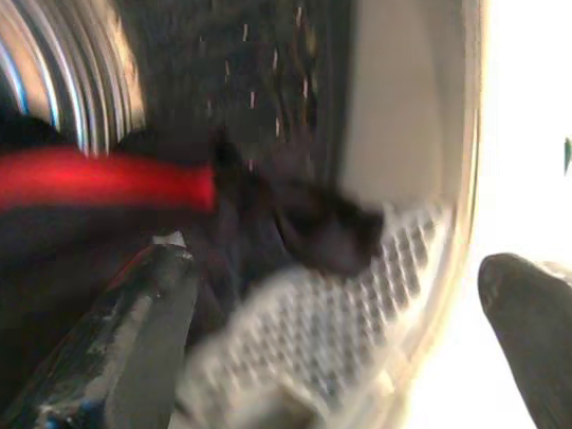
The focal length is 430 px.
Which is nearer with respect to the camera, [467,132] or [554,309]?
[554,309]

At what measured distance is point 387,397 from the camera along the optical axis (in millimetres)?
167

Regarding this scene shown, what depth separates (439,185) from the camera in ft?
0.660

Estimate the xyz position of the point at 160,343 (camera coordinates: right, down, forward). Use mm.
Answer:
(-22, 22, 74)

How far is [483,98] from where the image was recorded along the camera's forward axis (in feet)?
0.663

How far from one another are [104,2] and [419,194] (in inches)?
18.79

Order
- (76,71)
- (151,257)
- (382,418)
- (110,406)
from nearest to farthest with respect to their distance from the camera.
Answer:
(110,406)
(151,257)
(382,418)
(76,71)

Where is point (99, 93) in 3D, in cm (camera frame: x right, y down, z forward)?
(-22.5, -14.6, 52.9)

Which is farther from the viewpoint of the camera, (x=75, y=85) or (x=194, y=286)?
(x=75, y=85)

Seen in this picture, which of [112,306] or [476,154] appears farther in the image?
[476,154]

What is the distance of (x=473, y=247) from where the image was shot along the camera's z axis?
0.195 meters

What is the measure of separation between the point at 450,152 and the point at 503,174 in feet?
0.100

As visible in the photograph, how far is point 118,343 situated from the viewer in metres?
0.063

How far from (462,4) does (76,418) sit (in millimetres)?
213

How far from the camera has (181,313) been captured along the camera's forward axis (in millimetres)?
86

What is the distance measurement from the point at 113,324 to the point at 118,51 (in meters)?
0.532

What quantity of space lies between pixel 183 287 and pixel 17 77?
53.2cm

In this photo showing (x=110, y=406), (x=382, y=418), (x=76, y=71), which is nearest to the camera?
(x=110, y=406)

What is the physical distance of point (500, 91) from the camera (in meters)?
0.203

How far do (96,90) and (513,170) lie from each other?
1.588ft

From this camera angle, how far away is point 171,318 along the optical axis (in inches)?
3.15

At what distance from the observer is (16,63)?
19.73 inches

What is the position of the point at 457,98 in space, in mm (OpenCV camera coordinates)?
(80, -54, 201)
